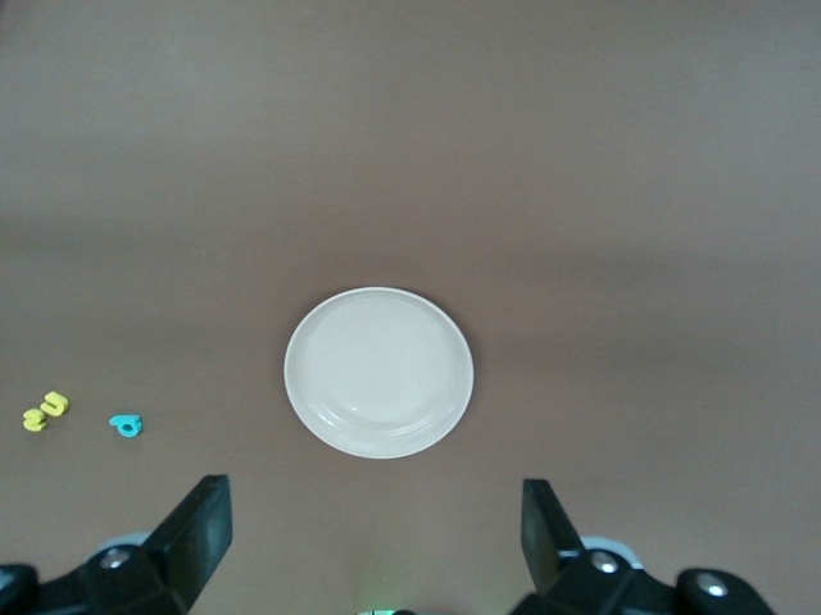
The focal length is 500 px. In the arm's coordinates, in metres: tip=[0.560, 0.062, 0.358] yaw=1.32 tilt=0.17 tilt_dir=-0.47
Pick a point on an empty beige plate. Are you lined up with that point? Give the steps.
Empty beige plate: pixel (380, 372)
Spot straight below the gripper: (412, 268)
Offset right in the image: about -0.037 m
Offset up in the image: about -0.115 m
Image right, in the arm's axes = (cos(yaw), sin(yaw)) = (cos(1.32), sin(1.32)) = (0.248, 0.969)
Image up, in the arm's axes = (-sin(yaw), cos(yaw)) = (-0.969, 0.248)
Move = offset right * image right + offset up * image up = -0.037 * (0.248, 0.969) + (-0.115) * (-0.969, 0.248) = (0.102, -0.064) m
Target = tip + move = (0.560, 0.062) + (0.102, -0.064) = (0.662, -0.002) m
Length of the move = sqrt(0.102^2 + (-0.064)^2) = 0.120 m
Lined up (within 0.02 m)? 0.120 >= 0.02, so no
